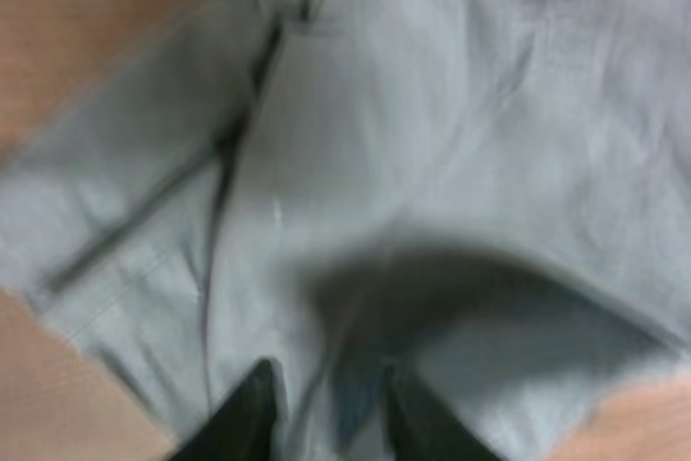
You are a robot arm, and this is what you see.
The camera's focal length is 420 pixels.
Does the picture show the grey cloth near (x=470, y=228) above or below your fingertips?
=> above
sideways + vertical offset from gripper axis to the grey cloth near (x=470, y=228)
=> 78 mm to the right, then 29 mm down
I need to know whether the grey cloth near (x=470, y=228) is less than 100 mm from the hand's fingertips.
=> no
